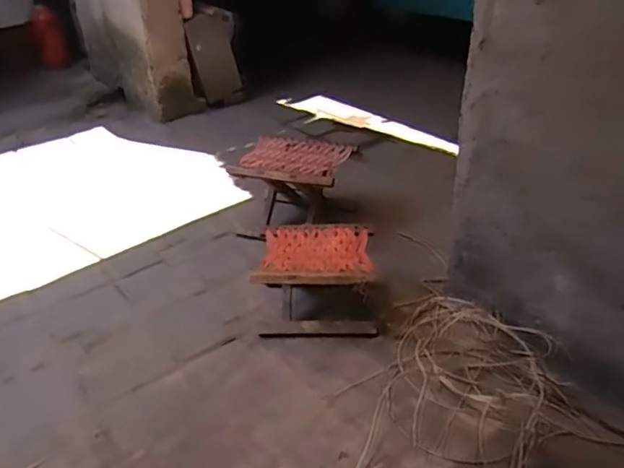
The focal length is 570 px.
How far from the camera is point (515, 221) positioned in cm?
123.9

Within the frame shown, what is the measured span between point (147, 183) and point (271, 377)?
4.791 ft

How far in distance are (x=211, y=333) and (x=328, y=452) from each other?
1.486 feet

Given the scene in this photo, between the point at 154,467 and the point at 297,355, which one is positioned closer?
the point at 154,467

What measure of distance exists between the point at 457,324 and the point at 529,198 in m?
0.354

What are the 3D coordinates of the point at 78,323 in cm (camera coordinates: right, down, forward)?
(-60.9, 23.4, 145.4)

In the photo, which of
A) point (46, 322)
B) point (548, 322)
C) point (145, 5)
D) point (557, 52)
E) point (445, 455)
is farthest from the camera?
point (145, 5)

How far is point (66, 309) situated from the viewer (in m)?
1.513

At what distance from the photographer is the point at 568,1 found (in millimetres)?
951

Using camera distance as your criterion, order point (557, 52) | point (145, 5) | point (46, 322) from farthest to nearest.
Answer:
point (145, 5), point (46, 322), point (557, 52)

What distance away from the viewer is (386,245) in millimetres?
1814

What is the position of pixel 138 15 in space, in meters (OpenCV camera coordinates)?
(-0.769, -0.968, 2.484)

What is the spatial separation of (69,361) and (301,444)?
610 millimetres

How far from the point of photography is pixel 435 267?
1.661 metres

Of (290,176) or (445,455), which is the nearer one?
(445,455)

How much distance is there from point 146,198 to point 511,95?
5.587ft

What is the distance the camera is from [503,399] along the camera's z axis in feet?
3.733

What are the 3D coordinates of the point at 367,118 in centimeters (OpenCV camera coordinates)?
(25.1, -53.2, 264.1)

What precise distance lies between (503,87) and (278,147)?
81.7 centimetres

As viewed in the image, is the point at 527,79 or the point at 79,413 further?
the point at 79,413

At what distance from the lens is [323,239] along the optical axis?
1435 millimetres

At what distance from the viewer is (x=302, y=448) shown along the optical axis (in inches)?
44.14

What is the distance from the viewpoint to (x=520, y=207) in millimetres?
1213
